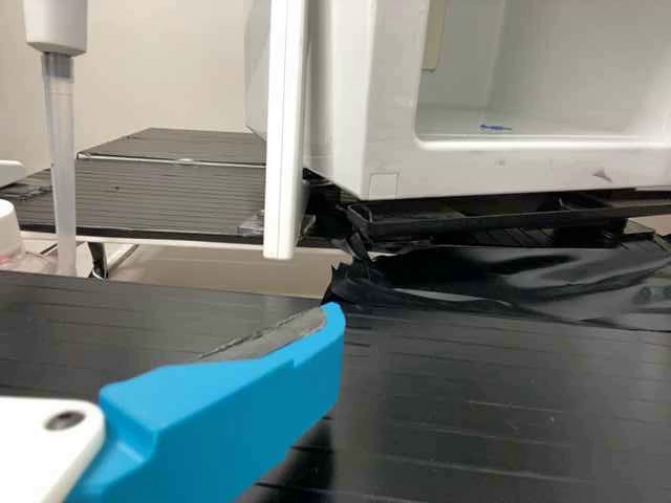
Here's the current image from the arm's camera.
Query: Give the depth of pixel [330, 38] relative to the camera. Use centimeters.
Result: 27.7
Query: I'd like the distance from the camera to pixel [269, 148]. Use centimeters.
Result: 28.3
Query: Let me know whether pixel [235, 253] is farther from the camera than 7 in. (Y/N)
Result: Y
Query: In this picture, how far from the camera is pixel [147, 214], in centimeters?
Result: 39.2
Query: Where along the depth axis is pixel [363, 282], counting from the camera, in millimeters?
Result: 274
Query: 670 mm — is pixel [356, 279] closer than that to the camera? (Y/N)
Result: Y
